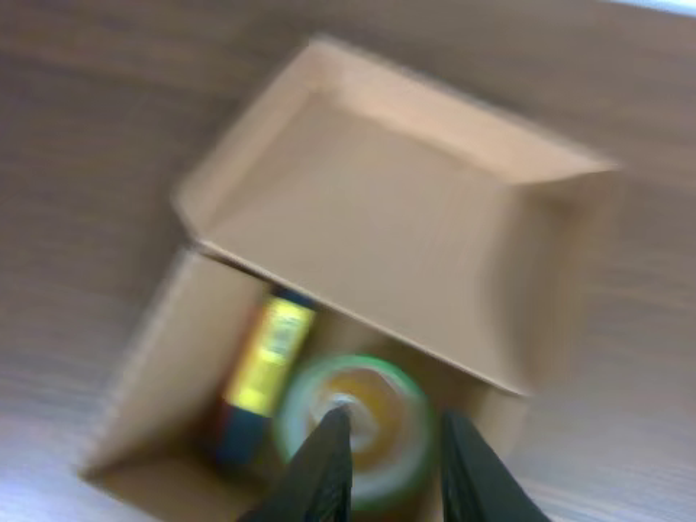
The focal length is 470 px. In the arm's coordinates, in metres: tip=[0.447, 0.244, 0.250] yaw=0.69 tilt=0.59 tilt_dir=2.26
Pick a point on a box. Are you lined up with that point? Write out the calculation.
Box: at (380, 195)
Spot straight below the gripper: (399, 364)
Offset right in the picture ≈ -0.011 m
Offset up in the picture ≈ 0.104 m
Picture right, in the arm's axes = (cos(yaw), sin(yaw)) = (cos(0.69), sin(0.69)) = (0.771, 0.637)
Picture up, in the arm's axes = (-sin(yaw), cos(yaw)) = (-0.637, 0.771)
Move = offset right · picture right + offset up · picture up = -0.011 · (0.771, 0.637) + 0.104 · (-0.637, 0.771) = (-0.075, 0.073) m
New position = tip + move = (0.447, 0.244) + (-0.075, 0.073) = (0.372, 0.317) m
Length of the move = √((-0.075)² + 0.073²) = 0.105 m
Lined up (within 0.02 m)? 0.105 ≥ 0.02, so no
